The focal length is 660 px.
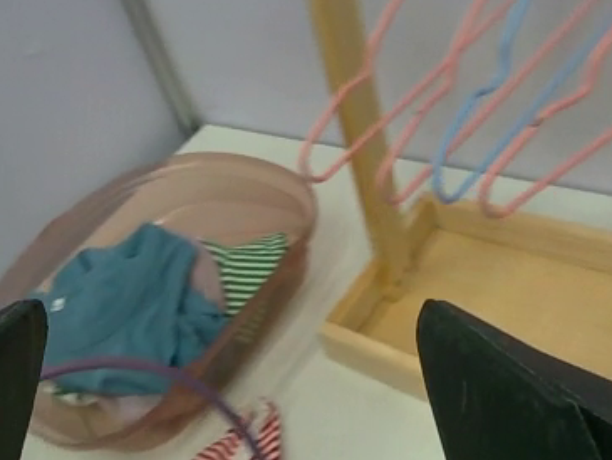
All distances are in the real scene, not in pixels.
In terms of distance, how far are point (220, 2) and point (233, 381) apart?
21.20 inches

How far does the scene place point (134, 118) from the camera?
1087mm

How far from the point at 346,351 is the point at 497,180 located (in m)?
0.333

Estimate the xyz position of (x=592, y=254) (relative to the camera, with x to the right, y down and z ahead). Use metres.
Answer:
(0.299, 0.025, 0.720)

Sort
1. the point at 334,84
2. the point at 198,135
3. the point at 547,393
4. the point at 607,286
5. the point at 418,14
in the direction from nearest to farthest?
the point at 547,393 → the point at 334,84 → the point at 607,286 → the point at 418,14 → the point at 198,135

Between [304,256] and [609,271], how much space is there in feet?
1.056

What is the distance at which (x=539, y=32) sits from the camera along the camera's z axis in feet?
2.344

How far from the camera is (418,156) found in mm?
947

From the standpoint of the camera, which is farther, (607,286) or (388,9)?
(388,9)

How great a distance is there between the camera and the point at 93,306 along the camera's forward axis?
73.1cm

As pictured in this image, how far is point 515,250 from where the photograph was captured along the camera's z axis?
0.774m

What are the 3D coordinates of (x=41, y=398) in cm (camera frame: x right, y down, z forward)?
(-30.5, 19.5, 72.9)

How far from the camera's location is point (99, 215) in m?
0.884

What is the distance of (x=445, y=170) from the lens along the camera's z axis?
36.34 inches

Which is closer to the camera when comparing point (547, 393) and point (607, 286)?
point (547, 393)

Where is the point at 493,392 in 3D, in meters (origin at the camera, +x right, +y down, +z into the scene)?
(0.030, 0.026, 0.110)

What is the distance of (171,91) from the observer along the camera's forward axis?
1.120 metres

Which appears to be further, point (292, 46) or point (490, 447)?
point (292, 46)

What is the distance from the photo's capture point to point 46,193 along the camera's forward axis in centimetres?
97.9

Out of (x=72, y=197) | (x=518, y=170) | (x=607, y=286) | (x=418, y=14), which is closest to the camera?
(x=607, y=286)

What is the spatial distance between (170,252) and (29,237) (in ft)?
1.176

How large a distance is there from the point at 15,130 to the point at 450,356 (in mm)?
917

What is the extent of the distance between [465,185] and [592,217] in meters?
0.157
